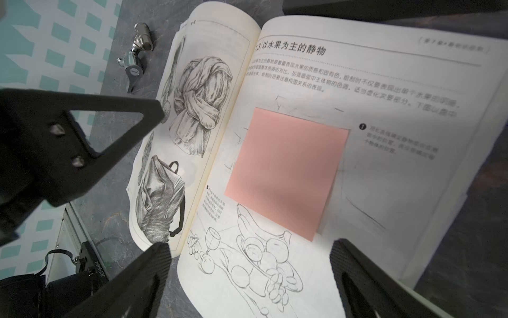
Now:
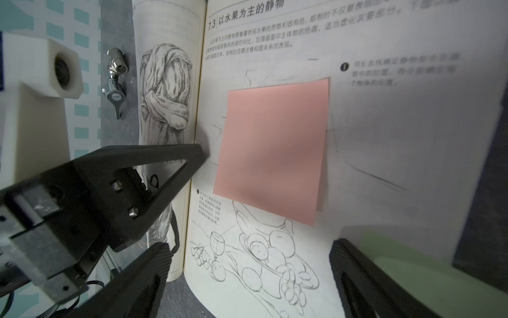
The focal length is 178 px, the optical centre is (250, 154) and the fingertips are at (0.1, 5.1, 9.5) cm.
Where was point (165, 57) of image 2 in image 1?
[211, 67]
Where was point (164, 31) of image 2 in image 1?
[215, 47]
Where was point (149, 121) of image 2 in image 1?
[183, 115]
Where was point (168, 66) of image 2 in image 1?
[212, 75]
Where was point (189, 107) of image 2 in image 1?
[220, 112]
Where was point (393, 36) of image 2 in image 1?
[401, 120]
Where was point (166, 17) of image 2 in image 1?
[220, 36]
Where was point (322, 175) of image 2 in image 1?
[326, 202]
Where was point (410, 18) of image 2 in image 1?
[415, 113]
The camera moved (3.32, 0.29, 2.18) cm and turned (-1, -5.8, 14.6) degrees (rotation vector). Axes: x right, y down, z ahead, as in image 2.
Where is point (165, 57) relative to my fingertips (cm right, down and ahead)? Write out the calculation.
In image 1: (211, 67)
Lens distortion: small
With the camera's turn undone = (211, 67) rotated by (1, 5.8, -14.6) degrees = (209, 75)
Shift in x = 209 - 165 = 44 px
Pixels from centre = 209 - 250 = -41 px
Depth = (focal length * move right - pixels from centre * move ahead) / shift = (178 * 3.32 - (-41) * 2.18) / 44 = (590.96 - (-89.38)) / 44 = 680.34 / 44 = 15.5 cm
Right of the camera ~ -7.4 cm
Down from the camera ~ -7.9 cm
From the fingertips = (right, down, depth) - fingertips = (-7.4, -7.9, 15.5) - (0.1, 5.1, 9.5) = (-7.5, -13.0, 6.0) cm
Between the fingers? no
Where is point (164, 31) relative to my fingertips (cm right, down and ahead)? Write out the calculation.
In image 1: (215, 47)
Lens distortion: small
With the camera's turn undone = (215, 47) rotated by (1, 5.8, -14.6) degrees = (207, 55)
Shift in x = 207 - 164 = 43 px
Pixels from centre = 207 - 250 = -43 px
Depth = (focal length * move right - pixels from centre * move ahead) / shift = (178 * 3.32 - (-43) * 2.18) / 43 = (590.96 - (-93.74)) / 43 = 684.7 / 43 = 15.9 cm
Right of the camera ~ -7.7 cm
Down from the camera ~ -10.2 cm
From the fingertips = (right, down, depth) - fingertips = (-7.7, -10.2, 15.9) - (0.1, 5.1, 9.5) = (-7.8, -15.3, 6.4) cm
Between the fingers? no
